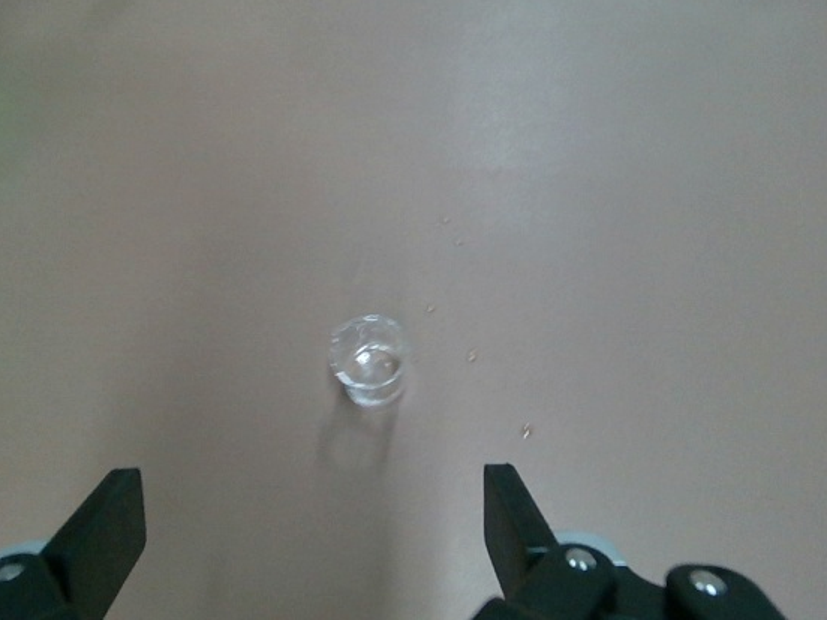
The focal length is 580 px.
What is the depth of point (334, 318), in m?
0.454
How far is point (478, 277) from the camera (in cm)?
45.8
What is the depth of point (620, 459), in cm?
38.4
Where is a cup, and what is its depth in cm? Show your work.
Pixel: (369, 346)
Endpoints: (361, 404), (373, 315)
Span in the image = √((373 - 361)² + (404 - 315)²) = 90 px
True span ≈ 6.9 cm
Depth = focal length × true span / span in the image = 580 × 6.9 / 90 = 44.5 cm
